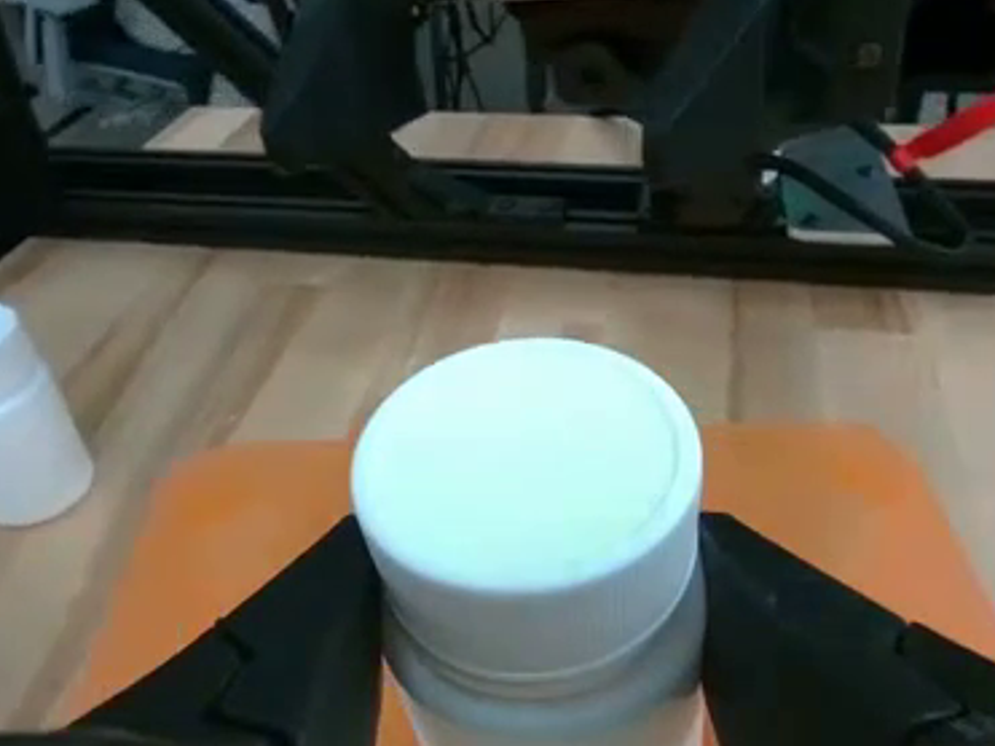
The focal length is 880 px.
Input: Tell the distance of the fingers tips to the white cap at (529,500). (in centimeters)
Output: 1.2cm.
